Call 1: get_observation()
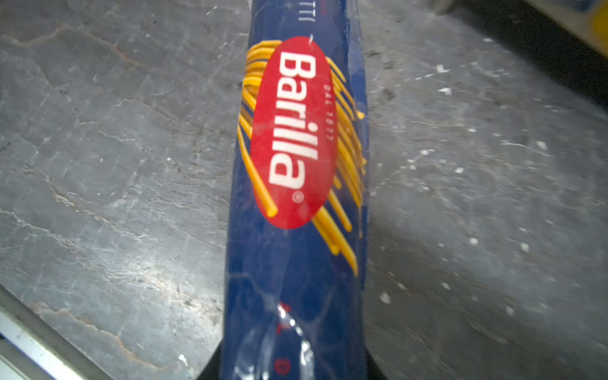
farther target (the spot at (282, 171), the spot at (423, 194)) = The spot at (423, 194).
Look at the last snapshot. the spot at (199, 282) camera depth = 16 centimeters.
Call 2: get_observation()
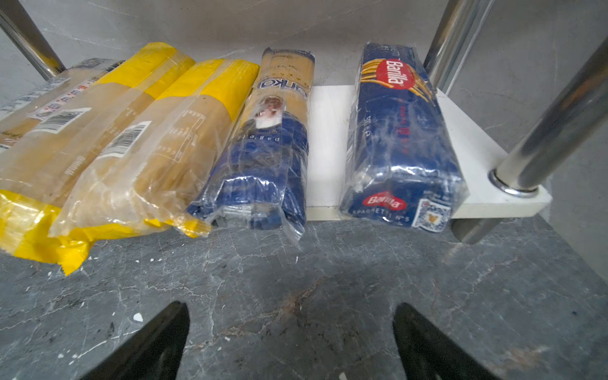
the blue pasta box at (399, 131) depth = 13 centimeters.
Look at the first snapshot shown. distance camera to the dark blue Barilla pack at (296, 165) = 7 centimeters.
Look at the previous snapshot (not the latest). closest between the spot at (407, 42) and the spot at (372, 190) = The spot at (372, 190).
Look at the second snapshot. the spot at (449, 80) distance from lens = 39 centimeters.
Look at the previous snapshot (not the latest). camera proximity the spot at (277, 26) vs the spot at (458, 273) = The spot at (277, 26).
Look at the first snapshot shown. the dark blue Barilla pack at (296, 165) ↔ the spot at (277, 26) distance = 7 centimeters.
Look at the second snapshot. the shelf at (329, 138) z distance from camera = 21 centimeters.
